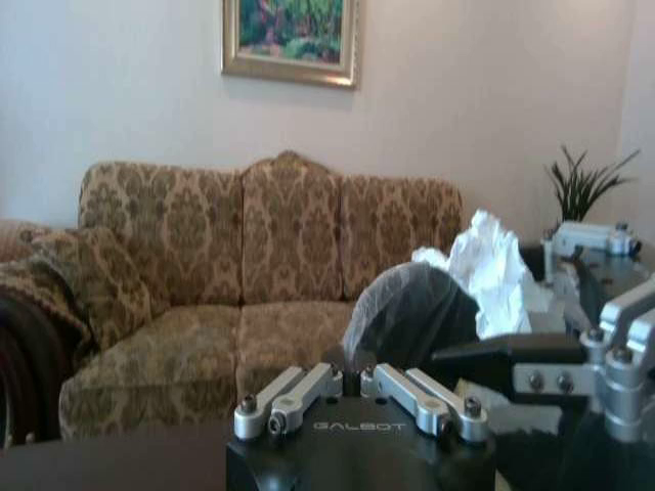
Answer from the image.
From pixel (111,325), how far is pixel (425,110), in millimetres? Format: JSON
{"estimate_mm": 1996}
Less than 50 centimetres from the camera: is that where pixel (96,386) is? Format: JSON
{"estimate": false}
